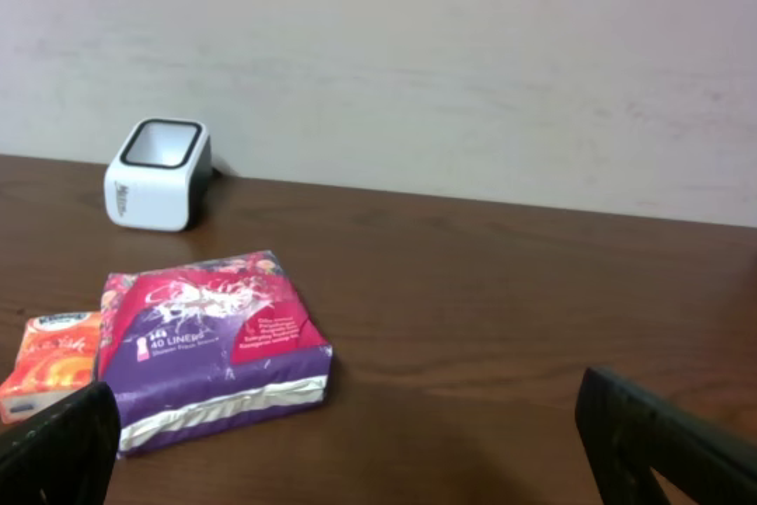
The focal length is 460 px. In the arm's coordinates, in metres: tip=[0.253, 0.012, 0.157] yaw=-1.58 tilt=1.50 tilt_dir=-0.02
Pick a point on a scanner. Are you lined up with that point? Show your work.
Scanner: at (156, 171)
Spot straight below the gripper: below the picture
Gap right in the picture ≈ -0.179 m
Gap up in the picture ≈ 0.371 m
Picture right, in the arm's axes = (cos(yaw), sin(yaw)) = (cos(-1.58), sin(-1.58)) = (-0.009, -1.000)
Picture up, in the arm's axes = (-sin(yaw), cos(yaw)) = (1.000, -0.009)
Move = gap right × picture right + gap up × picture up = -0.179 × (-0.009, -1.000) + 0.371 × (1.000, -0.009) = (0.373, 0.176) m
Target = tip + move = (0.253, 0.012) + (0.373, 0.176) = (0.626, 0.188) m
Distance to move = √(0.373² + 0.176²) = 0.412 m
Lined up (within 0.02 m)? 0.412 ≥ 0.02, so no
